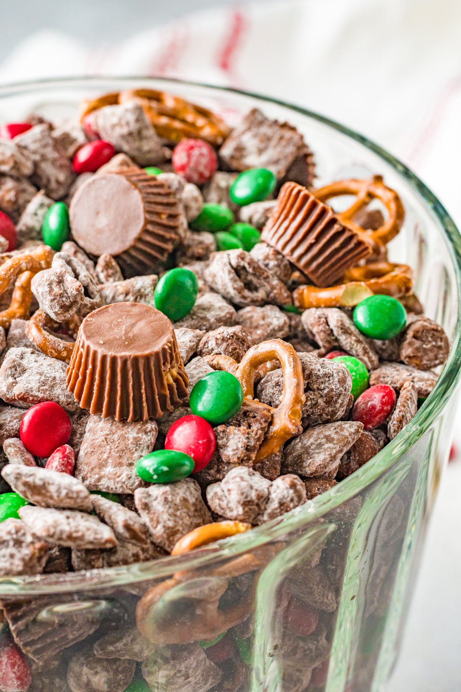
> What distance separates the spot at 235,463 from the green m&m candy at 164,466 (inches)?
0.7 in
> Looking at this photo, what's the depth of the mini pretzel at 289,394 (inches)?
10.4 in
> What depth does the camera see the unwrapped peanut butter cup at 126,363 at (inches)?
10.2 in
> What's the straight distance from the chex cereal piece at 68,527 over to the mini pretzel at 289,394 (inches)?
2.4 in
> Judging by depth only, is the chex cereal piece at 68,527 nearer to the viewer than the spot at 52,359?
yes
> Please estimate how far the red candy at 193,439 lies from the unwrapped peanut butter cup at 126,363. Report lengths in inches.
0.9 in
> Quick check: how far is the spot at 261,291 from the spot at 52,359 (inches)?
2.5 in
